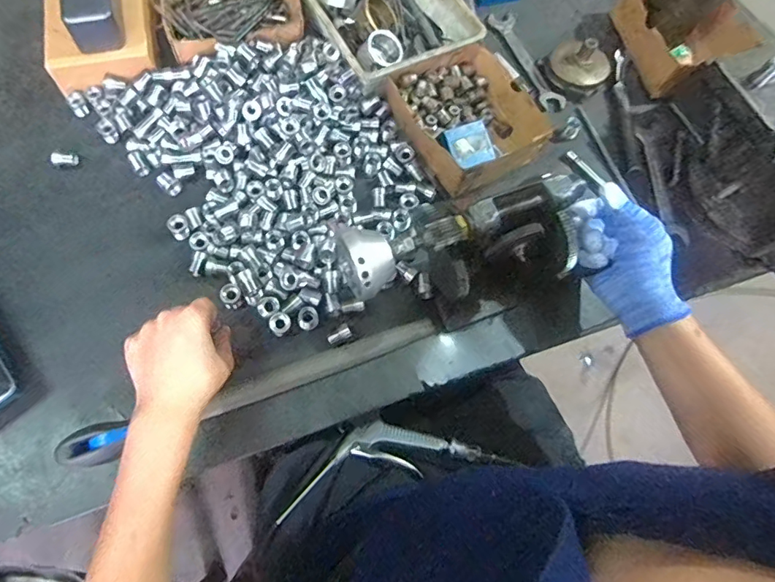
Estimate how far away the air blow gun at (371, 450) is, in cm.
56.6
